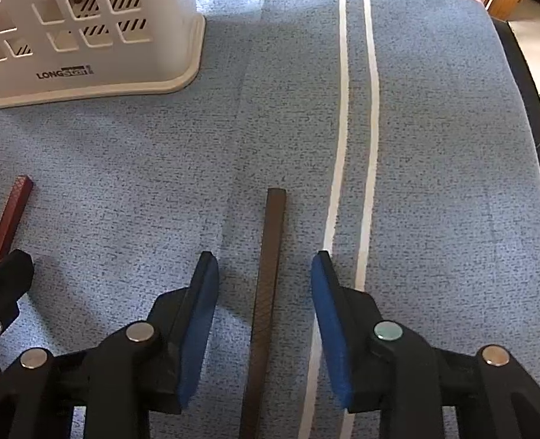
[request] Can you see whether the spot at x=429, y=417 or the red-brown chopstick @ x=11, y=219 is farther from the camera? Answer in JSON.
[reply] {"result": "red-brown chopstick @ x=11, y=219"}
[request] The spot at x=91, y=119 is it farther from camera than the dark brown chopstick @ x=267, y=291? Answer in JSON.
[reply] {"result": true}
[request] Is the spot at x=325, y=334 less than 5 inches away from where the picture was taken? Answer in JSON.
[reply] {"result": true}
[request] What distance is the spot at x=446, y=105 from the camera at? [inches] Answer in JSON.
[reply] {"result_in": 5.8}
[request] If I'm looking through this camera, how far away is the spot at x=530, y=355? [inches] Answer in JSON.
[reply] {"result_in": 4.1}
[request] What's the distance to the spot at x=364, y=185 from the camera position? [inches] Answer in JSON.
[reply] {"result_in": 5.5}
[request] What's the depth of the spot at x=62, y=213 in this frame? [inches] Answer in JSON.
[reply] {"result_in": 5.4}
